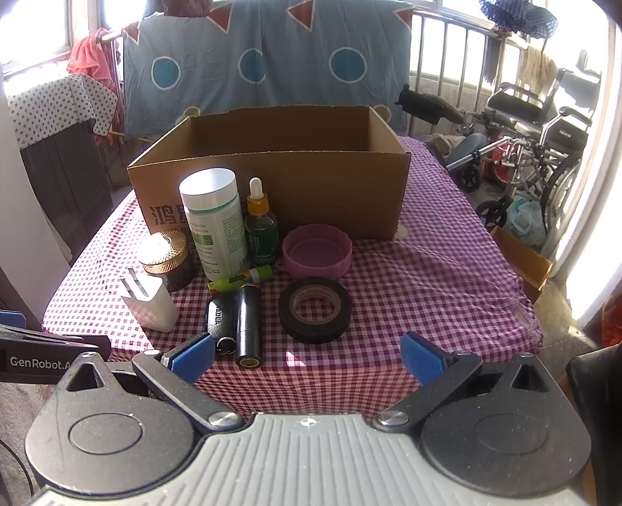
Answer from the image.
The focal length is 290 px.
In the camera's image, would moving the purple lid straight to the right head it toward the black key fob?
A: yes
B: no
B
If a gripper meant to grasp the leftmost of the gold-lidded jar or the purple lid in the image slipped onto the other one, which did it end up grasping?
A: the purple lid
B: the gold-lidded jar
A
Scanning the image like a line of English text, which would you come to first, the gold-lidded jar or the green dropper bottle seen at 261,226?
A: the green dropper bottle
B: the gold-lidded jar
B
Suppose a cable pulls the purple lid and the white charger plug toward the lens at the same speed. Does the white charger plug arrive first?
A: yes
B: no
A
If someone at the camera is told to take the leftmost of the two, which do they pick, the wheelchair or the black cylinder seen at 249,323?
A: the wheelchair
B: the black cylinder
B
Of left or right, which half of the picture lacks the wheelchair?
A: right
B: left
B
